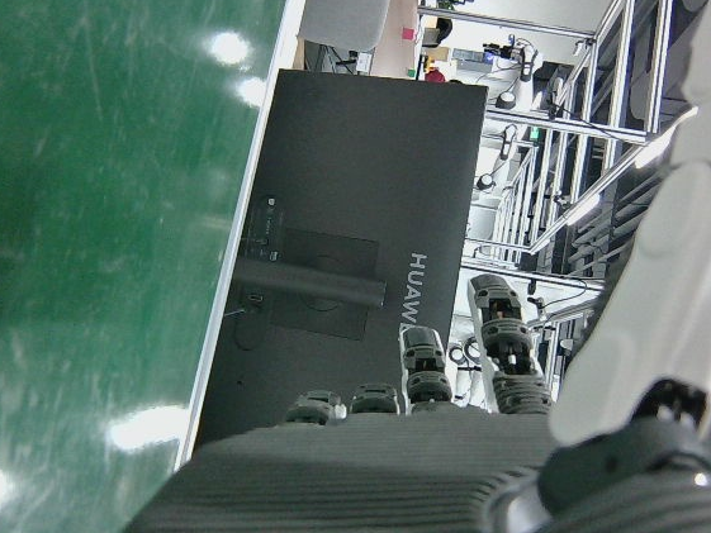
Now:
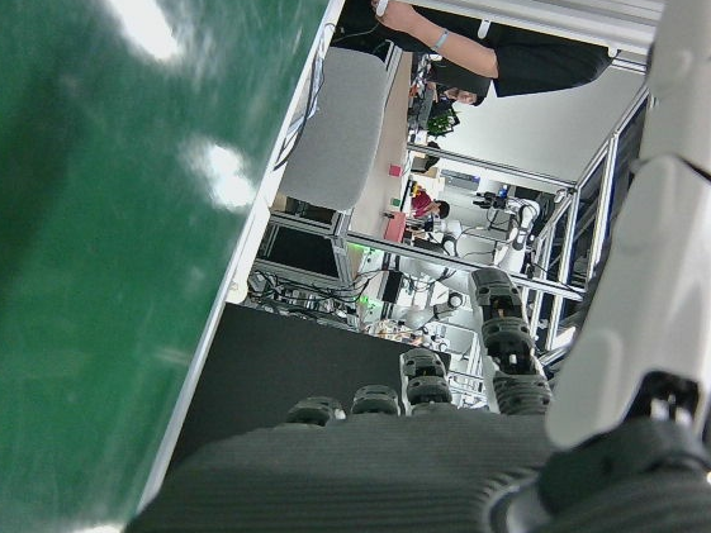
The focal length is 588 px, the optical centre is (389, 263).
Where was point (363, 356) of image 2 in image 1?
[410, 97]
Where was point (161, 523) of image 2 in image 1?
on the gripper
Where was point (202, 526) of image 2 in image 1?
on the gripper
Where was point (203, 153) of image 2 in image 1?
out of view
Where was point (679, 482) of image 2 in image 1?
on the gripper
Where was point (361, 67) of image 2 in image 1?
out of view
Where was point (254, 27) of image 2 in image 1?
out of view
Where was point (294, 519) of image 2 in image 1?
on the gripper
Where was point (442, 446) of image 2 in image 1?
on the gripper
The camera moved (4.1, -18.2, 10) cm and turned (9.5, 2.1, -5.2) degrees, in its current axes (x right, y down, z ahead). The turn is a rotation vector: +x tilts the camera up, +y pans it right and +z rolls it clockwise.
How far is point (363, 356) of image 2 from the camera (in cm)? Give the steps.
In image 1: (410, 97)
Lens distortion: small
With the camera's turn undone = (410, 97) rotated by (-9.5, -2.1, 5.2) degrees = (398, 200)
Disparity in y = 200 − 356 = -156 px
Pixels from centre = 200 − 263 = -63 px
Depth = (focal length × move down − pixels from centre × move ahead) / disparity = (588 × (-18.2) − (-63) × 10) / (-156) = (-10701.6 − (-630)) / (-156) = -10071.6 / (-156) = 64.6 cm
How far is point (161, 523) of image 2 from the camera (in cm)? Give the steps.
In image 1: it moves with the camera, so can't triangulate
Depth ≈ 7.9 cm
